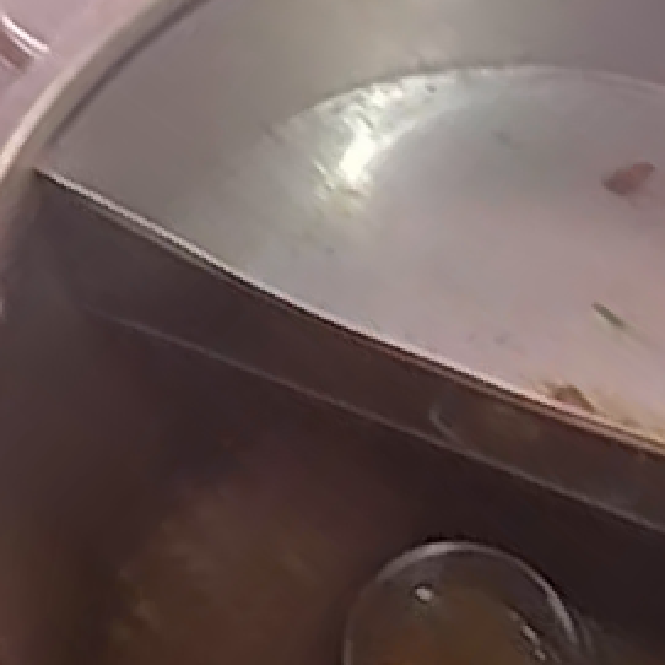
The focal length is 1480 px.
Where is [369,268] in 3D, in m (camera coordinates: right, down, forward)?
(0.016, -0.029, 0.668)

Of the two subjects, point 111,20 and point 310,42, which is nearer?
point 111,20

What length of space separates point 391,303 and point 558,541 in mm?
227

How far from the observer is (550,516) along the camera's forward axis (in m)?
0.822

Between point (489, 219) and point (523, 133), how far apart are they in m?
0.046

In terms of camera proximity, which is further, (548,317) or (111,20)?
(548,317)

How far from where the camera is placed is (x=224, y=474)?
0.840 m

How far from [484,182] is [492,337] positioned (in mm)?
75

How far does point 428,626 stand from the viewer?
78.1cm

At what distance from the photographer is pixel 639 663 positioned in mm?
800

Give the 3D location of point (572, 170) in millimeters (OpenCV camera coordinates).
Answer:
(111, -75, 683)

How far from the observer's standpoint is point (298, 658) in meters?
0.823

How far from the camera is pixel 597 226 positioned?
2.219 feet

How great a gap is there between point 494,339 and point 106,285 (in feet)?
0.626

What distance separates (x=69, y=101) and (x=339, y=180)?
0.169 m

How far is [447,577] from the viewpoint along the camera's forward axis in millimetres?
779

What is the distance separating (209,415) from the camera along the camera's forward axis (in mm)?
840

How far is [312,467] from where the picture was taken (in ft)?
2.762

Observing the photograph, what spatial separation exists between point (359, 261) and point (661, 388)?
14.2 cm

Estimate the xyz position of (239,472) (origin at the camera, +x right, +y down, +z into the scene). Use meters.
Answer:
(-0.052, 0.078, 0.841)
